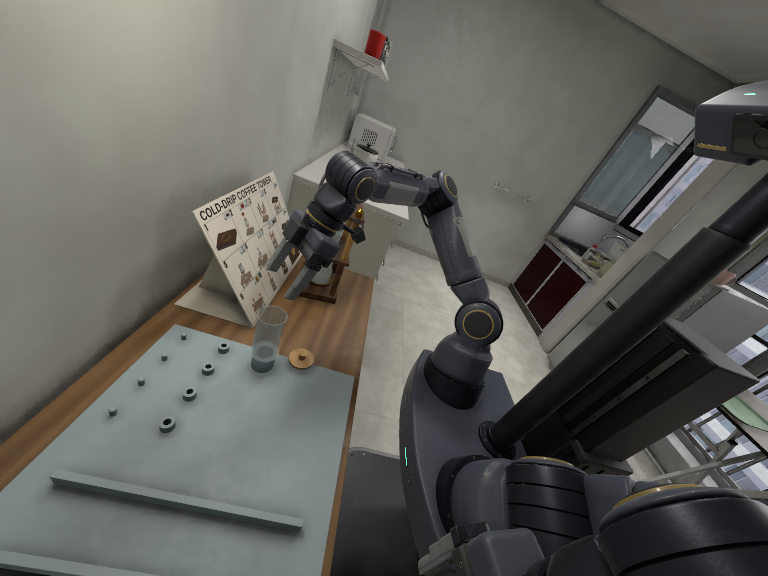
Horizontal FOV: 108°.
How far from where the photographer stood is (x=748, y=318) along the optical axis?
1.72 m

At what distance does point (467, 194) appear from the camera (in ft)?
10.36

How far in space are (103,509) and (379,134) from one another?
8.638 ft

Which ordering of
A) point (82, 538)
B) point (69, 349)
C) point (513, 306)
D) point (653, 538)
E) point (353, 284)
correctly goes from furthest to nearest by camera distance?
1. point (513, 306)
2. point (353, 284)
3. point (69, 349)
4. point (82, 538)
5. point (653, 538)

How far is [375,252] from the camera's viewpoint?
62.95 inches

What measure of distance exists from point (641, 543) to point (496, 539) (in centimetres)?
10.9

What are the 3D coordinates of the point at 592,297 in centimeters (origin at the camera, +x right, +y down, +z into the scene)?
(180.9, 8.2, 244.8)

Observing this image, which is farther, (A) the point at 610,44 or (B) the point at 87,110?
(A) the point at 610,44

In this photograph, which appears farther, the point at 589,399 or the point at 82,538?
the point at 589,399

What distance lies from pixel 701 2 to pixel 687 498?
327.5 cm

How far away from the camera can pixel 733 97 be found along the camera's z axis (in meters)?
0.33

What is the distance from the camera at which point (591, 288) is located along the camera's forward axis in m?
2.49

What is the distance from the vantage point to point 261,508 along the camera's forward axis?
44.0 cm

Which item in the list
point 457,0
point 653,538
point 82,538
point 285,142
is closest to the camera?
point 653,538

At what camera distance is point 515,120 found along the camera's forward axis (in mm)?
2761

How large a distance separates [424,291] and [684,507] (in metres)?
2.75

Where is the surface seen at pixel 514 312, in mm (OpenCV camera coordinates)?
(1494, 280, 3229)

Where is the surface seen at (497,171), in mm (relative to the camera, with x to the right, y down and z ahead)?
(1214, -1246, 3016)

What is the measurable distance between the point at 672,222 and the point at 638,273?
0.43 m

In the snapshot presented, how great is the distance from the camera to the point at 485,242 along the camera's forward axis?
345.4 cm

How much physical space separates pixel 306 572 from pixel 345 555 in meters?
0.59

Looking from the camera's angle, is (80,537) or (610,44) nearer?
(80,537)

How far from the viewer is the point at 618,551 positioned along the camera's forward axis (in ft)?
0.40
